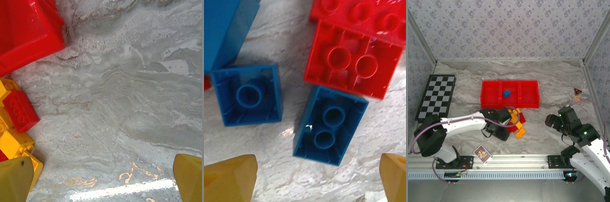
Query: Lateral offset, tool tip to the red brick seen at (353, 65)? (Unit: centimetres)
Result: 1.9 centimetres right
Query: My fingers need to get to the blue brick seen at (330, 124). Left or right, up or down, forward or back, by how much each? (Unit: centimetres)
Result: 0.8 centimetres right, then 1.6 centimetres up, then 1.5 centimetres forward
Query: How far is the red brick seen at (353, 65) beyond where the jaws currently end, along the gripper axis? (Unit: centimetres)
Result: About 2.1 centimetres
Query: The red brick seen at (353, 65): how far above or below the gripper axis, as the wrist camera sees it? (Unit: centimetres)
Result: 5.1 centimetres up
